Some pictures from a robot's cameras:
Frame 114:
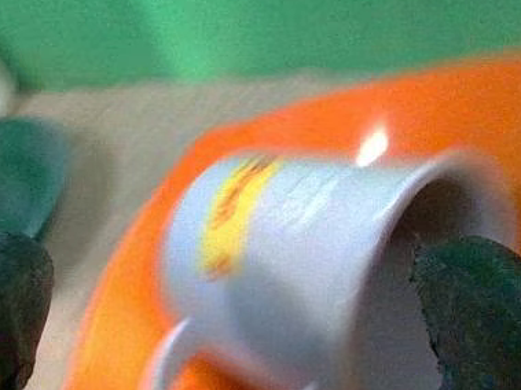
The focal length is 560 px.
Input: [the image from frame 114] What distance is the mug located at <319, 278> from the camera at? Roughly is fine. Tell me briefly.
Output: Looks like 14 centimeters.
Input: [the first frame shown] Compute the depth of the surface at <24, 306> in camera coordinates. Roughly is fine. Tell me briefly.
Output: 8 centimeters.
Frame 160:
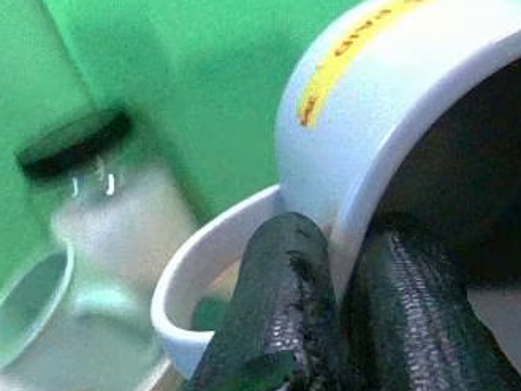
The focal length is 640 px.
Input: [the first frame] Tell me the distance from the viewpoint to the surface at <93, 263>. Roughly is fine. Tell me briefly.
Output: 30 centimeters, roughly.
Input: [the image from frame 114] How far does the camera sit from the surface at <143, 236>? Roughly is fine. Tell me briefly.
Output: Around 22 centimeters.
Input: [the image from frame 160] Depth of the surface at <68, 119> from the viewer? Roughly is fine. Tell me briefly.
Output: Roughly 56 centimeters.
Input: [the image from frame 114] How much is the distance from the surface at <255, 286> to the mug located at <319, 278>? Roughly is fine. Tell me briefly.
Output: About 2 centimeters apart.
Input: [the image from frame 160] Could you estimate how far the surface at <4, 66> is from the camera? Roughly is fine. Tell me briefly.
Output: 53 centimeters or so.
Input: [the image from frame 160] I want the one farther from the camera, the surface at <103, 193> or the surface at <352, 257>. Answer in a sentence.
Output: The surface at <103, 193> is the farther one.
